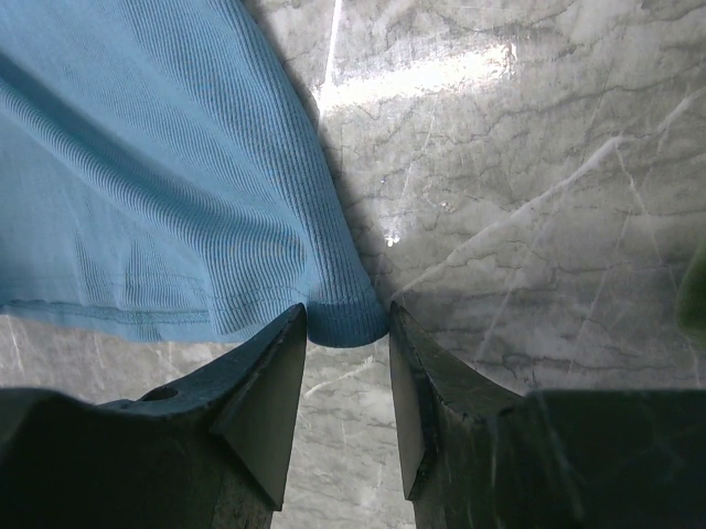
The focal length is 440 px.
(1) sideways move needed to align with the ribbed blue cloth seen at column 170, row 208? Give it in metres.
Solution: Left: 0.077 m
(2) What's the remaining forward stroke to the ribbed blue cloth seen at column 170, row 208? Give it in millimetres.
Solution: 54 mm
